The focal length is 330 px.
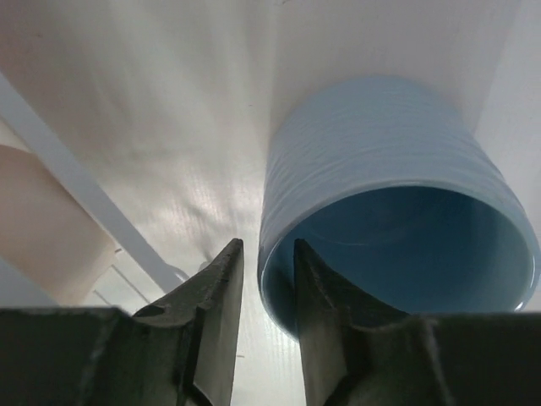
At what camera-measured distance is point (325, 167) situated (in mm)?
105

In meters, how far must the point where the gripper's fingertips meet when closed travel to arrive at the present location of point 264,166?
0.052

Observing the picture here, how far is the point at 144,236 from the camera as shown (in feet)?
0.735

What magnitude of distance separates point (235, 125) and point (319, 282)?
10.8 centimetres

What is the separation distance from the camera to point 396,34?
14.3 cm

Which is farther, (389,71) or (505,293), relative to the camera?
(389,71)

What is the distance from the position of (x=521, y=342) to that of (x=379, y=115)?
0.326ft

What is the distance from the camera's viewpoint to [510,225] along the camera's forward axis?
0.101 meters

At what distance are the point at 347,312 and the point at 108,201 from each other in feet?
0.422

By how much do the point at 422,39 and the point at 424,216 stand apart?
0.089m

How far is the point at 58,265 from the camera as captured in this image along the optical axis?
126 millimetres

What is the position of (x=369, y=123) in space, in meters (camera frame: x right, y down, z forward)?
(0.034, -0.028, 0.115)

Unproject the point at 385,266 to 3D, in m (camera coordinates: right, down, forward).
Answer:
(0.059, 0.034, 0.173)

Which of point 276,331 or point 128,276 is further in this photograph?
point 276,331

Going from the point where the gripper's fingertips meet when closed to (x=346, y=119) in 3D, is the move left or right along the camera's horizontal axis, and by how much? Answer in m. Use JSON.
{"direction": "right", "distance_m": 0.029}

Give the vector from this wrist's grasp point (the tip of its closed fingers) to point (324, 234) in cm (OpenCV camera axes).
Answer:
(3.2, 0.2, 4.8)

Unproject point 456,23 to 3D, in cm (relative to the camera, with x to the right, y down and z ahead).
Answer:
(7.8, -7.6, 13.8)

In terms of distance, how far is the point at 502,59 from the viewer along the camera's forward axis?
14.4 cm

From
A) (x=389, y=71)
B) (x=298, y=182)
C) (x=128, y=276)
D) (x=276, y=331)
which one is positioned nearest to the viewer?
(x=298, y=182)

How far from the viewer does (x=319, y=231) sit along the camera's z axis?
0.647 feet

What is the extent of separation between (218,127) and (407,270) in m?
0.121

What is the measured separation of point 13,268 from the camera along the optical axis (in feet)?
0.355

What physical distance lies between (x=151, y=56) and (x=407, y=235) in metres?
0.163

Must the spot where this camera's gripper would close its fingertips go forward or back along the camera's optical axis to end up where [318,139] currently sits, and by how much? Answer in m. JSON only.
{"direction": "back", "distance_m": 0.029}

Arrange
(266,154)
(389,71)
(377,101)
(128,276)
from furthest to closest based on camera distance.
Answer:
1. (128,276)
2. (266,154)
3. (389,71)
4. (377,101)

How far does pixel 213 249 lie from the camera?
0.225 m

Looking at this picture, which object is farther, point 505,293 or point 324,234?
point 324,234
